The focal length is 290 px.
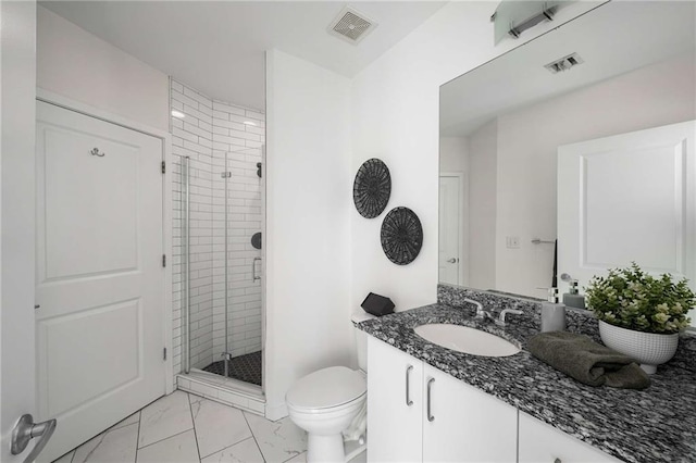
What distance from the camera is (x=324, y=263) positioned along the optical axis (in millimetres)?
2219

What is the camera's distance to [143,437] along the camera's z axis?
1781mm

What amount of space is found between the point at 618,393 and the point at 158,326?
2.63 m

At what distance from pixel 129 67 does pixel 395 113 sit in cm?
188

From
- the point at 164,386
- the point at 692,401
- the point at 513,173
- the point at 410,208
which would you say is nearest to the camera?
the point at 692,401

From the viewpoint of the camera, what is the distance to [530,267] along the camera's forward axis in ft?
4.35

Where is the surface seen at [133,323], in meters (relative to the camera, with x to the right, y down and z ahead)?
(-1.53, 0.65, 2.04)

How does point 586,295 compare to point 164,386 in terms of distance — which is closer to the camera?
point 586,295

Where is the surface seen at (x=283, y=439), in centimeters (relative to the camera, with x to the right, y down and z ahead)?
(-40, 129, 178)

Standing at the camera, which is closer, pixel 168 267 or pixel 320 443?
pixel 320 443

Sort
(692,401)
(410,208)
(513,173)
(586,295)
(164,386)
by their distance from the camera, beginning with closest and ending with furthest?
(692,401) → (586,295) → (513,173) → (410,208) → (164,386)

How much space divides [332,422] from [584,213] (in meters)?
1.45

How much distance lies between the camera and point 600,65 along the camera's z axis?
1.09m

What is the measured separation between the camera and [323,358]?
7.18 feet

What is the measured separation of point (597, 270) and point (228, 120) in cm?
303

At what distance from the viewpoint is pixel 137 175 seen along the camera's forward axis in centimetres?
207

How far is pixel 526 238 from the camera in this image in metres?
1.34

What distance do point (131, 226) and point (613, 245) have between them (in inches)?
106

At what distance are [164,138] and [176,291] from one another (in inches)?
48.6

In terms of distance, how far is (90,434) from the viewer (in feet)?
5.79

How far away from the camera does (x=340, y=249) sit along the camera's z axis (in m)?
2.31

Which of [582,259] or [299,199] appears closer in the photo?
[582,259]

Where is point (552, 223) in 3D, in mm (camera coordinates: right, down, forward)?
(885, -35, 1240)
